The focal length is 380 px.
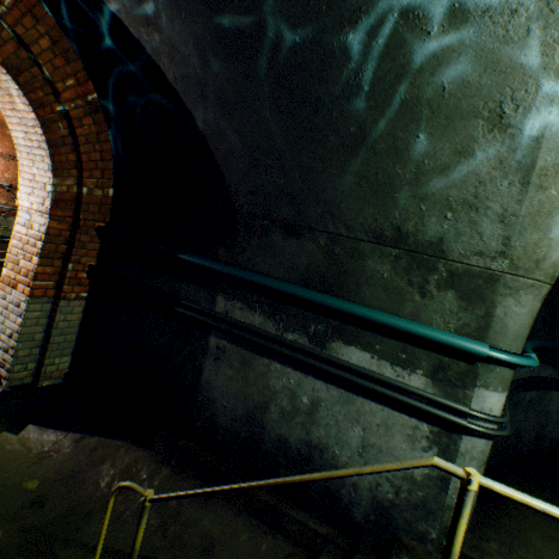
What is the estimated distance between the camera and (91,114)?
432 centimetres

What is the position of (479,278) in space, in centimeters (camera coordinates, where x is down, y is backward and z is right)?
(-2, -296, 156)

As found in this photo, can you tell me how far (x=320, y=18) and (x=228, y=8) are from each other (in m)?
0.75

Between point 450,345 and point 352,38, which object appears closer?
point 352,38

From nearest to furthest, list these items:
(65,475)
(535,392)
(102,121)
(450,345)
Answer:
(450,345), (65,475), (102,121), (535,392)

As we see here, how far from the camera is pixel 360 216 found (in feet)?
10.9

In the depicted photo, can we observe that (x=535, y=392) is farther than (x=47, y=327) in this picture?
Yes

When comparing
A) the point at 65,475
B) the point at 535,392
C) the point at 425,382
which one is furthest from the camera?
the point at 535,392

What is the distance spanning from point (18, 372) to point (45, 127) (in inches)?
114

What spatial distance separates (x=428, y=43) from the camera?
2.30 m

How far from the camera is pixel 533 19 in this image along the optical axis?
1.96 m

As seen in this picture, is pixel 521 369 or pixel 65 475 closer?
pixel 65 475

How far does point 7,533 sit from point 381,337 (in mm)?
3525

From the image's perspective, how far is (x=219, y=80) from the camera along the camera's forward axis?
10.9 ft

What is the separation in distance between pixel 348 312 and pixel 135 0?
320 centimetres

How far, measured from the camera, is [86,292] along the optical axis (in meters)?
5.03

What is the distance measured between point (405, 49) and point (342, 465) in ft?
11.0

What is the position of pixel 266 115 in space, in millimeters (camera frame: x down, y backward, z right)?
(-1487, -3314, -109)

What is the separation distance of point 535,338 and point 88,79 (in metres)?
6.27

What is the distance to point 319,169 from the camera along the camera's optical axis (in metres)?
3.34

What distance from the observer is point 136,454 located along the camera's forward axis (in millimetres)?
4308

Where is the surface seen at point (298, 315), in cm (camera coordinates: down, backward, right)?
(33, -374, 18)

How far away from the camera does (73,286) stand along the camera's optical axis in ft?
15.9
